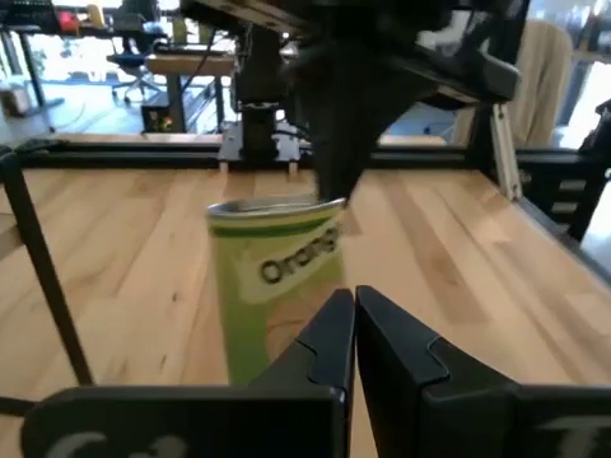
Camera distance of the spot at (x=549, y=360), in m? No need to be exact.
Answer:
Estimated at 0.31 meters.
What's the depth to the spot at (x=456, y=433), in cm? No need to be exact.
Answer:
It's 5 centimeters away.
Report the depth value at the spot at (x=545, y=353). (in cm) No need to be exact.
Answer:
32 centimeters, roughly.
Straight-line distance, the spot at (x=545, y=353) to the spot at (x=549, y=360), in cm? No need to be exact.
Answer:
About 1 centimeter, straight-line.
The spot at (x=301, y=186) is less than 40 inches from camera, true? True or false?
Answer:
True.
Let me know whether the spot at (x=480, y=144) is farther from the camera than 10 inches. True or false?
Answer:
True.
